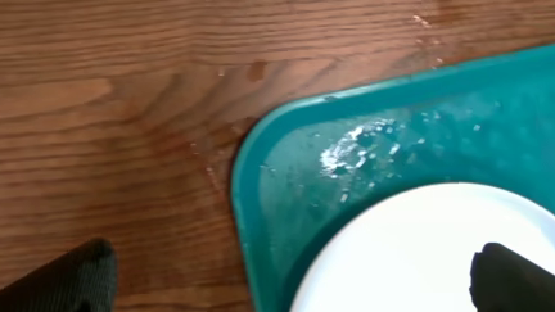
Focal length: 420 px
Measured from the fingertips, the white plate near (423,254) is 16.7 cm away.
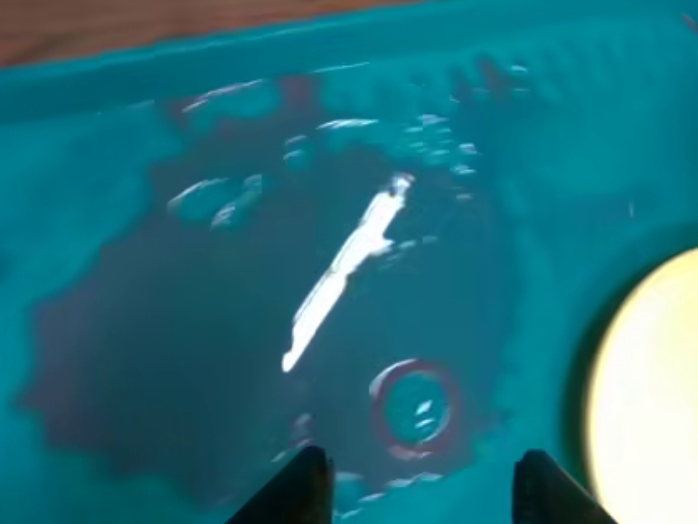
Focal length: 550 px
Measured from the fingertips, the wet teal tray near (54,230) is 18.5 cm away.
